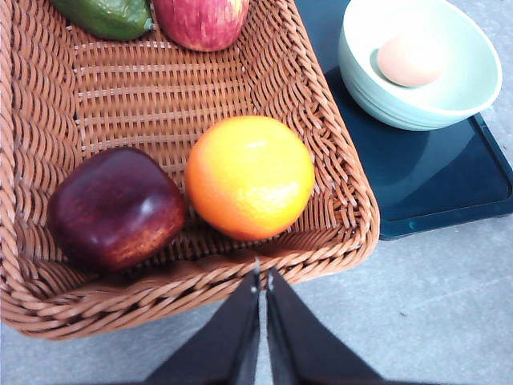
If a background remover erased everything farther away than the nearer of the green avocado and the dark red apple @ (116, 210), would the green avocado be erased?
yes
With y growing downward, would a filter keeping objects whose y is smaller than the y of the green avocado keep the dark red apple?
no
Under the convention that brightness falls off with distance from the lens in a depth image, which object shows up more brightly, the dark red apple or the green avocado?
the dark red apple
